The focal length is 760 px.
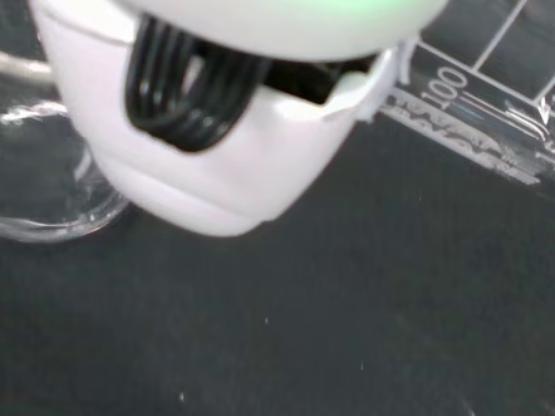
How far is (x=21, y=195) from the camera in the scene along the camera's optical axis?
23.6 centimetres

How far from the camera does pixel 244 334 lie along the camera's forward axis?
0.24 meters

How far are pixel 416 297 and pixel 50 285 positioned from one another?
0.12 meters

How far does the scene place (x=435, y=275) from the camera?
273 mm

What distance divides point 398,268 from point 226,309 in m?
0.07

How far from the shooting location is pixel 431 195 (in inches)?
11.29

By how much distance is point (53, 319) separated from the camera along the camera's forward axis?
0.23 metres

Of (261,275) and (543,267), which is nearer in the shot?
(261,275)

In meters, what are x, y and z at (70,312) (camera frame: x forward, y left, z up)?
(0.227, 0.060, -0.030)

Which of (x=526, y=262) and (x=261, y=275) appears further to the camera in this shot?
(x=526, y=262)

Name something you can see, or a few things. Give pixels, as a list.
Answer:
- held glass [554, 84]

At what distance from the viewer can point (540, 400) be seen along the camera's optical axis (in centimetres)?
26.7

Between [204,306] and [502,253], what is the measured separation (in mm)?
118

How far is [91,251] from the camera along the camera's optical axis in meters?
0.24

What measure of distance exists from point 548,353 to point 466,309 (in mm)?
35

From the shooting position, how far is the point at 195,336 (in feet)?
0.78

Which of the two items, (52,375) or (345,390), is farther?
(345,390)

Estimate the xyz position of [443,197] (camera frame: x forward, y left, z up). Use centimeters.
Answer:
(28.8, -6.3, 0.4)
